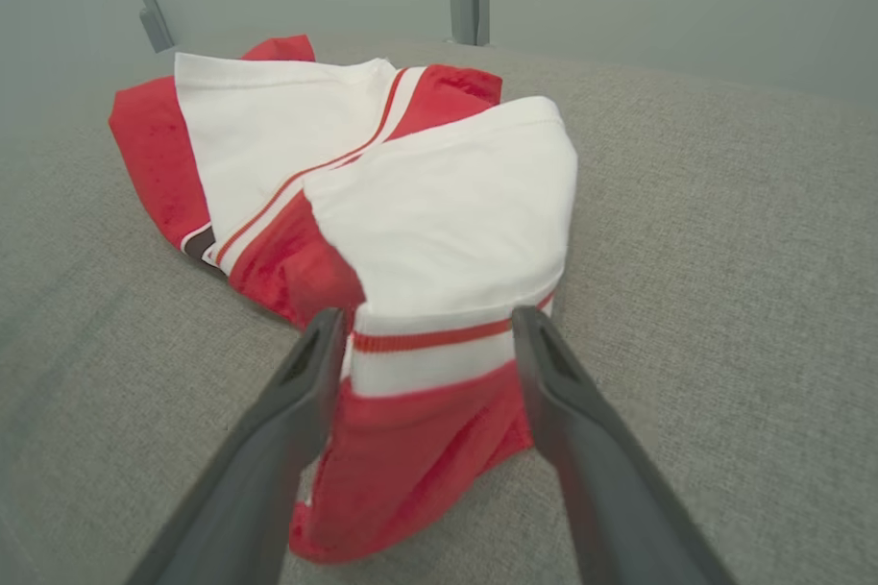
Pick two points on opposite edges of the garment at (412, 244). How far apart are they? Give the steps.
Real size ≈ 13.4 cm
Endpoints: (267, 307), (574, 174)
Apparent size = √((574 − 267)² + (307 − 174)²) = 335 px
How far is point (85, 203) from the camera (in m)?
0.314
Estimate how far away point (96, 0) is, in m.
1.032
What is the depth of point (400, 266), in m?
0.127
